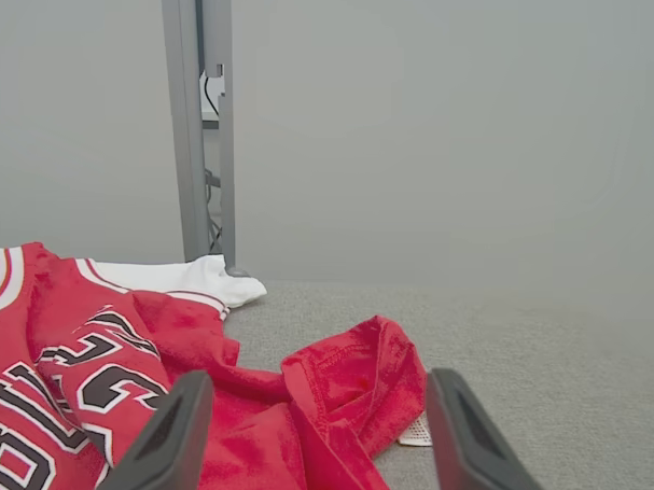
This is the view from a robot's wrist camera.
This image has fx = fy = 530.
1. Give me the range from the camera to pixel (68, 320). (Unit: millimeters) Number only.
309
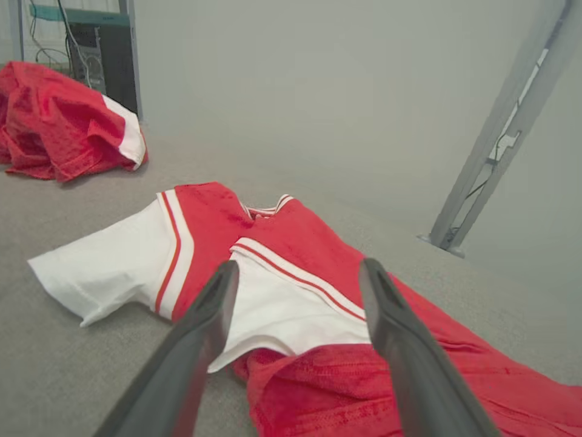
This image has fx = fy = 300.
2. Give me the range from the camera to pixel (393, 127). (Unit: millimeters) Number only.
627
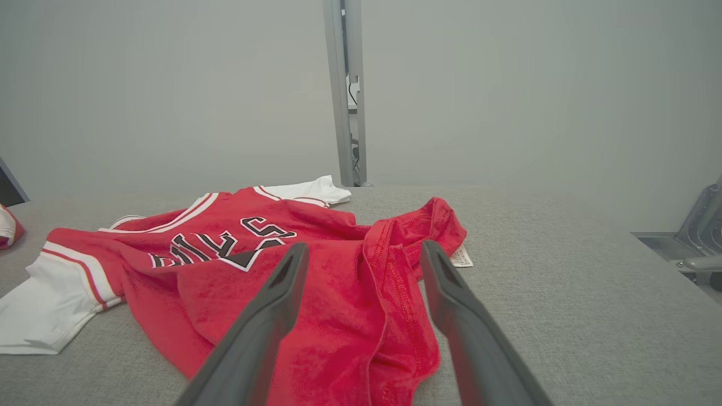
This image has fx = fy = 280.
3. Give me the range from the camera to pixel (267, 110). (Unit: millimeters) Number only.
645
